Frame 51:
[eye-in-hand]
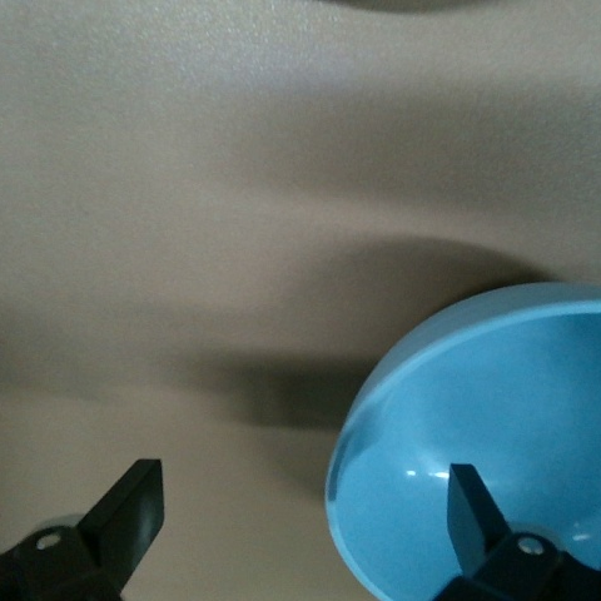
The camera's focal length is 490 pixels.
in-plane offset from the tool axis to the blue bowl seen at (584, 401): Right 0.105 metres; up 0.023 metres
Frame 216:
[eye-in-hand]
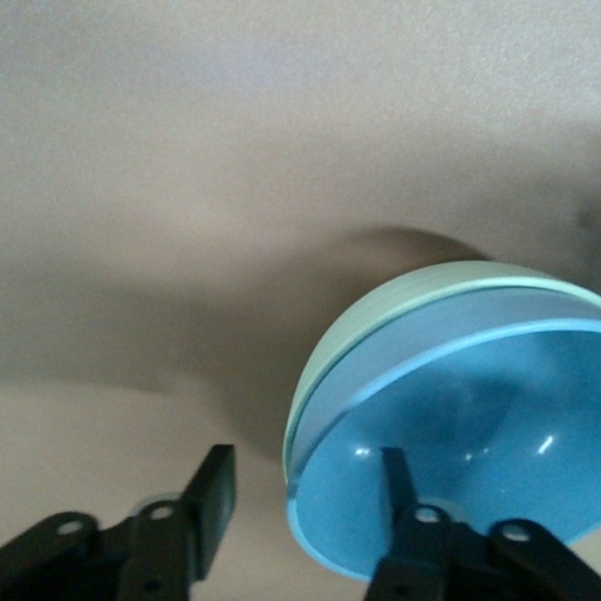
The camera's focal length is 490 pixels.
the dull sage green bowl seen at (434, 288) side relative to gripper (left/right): Right
